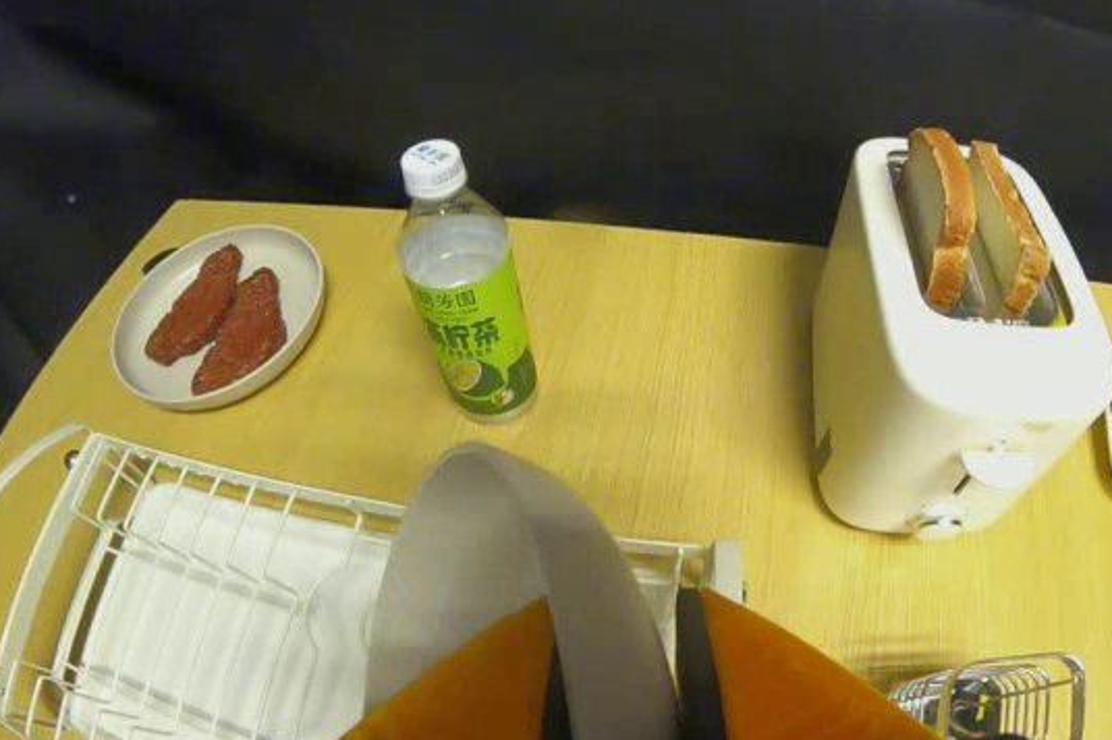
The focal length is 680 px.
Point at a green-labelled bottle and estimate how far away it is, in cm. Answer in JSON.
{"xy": [465, 289], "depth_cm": 32.4}
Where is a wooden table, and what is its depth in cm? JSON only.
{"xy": [704, 382], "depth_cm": 45.4}
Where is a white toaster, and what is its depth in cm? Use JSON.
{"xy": [932, 415], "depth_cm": 27.0}
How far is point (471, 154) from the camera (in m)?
0.579
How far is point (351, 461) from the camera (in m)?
0.401
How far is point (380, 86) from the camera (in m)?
0.518
